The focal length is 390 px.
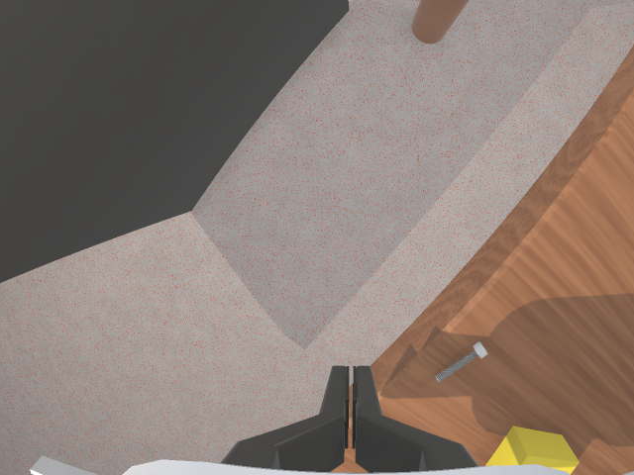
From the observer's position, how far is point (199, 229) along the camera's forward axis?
1050 millimetres

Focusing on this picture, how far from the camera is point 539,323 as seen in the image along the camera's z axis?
0.408 feet

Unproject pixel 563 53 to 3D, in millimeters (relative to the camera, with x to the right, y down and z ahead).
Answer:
(665, -506, 838)

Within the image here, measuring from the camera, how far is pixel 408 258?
1002 millimetres

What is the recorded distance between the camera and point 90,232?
57.1 cm

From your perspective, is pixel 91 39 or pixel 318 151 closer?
pixel 91 39

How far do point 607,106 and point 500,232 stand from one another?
0.069 meters

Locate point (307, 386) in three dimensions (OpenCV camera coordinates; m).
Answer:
(-0.031, 0.445, 1.112)

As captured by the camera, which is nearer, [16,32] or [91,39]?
[16,32]

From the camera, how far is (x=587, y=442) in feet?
0.436

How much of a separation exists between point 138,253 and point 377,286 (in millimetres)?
703

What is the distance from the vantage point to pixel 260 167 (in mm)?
997

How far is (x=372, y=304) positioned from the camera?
1.038 meters

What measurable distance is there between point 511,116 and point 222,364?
3.562ft

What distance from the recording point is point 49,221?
435 mm

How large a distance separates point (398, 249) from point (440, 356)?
2.905 ft
